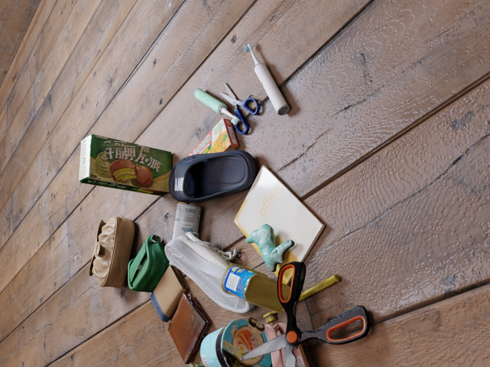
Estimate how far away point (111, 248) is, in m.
1.387
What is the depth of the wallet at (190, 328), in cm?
112.2
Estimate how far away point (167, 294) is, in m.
1.193
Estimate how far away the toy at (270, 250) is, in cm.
92.8
